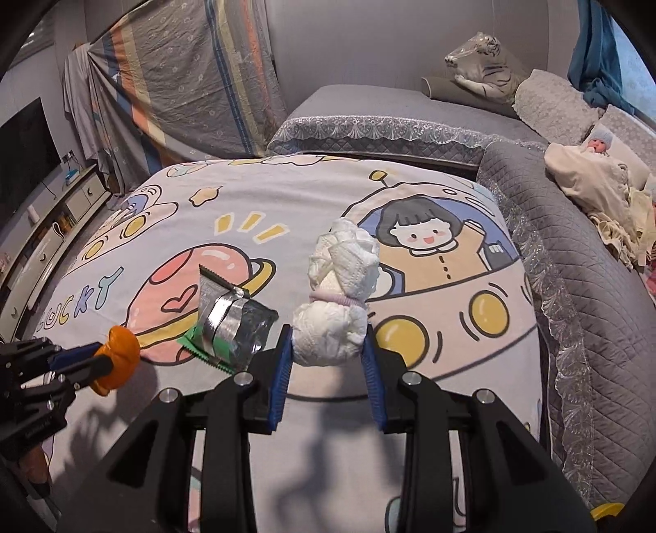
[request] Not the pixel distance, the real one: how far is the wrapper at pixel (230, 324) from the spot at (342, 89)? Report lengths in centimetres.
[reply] roughly 176.8 cm
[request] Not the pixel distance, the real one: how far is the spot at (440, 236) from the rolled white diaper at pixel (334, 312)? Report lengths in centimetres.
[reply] roughly 19.2 cm
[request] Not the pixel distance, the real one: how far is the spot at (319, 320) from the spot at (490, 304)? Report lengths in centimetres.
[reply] roughly 17.4 cm
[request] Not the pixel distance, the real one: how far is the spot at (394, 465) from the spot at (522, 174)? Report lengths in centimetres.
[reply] roughly 92.9 cm
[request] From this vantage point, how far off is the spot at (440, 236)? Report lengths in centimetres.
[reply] roughly 24.9 cm
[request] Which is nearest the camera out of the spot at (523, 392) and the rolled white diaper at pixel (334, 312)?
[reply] the rolled white diaper at pixel (334, 312)
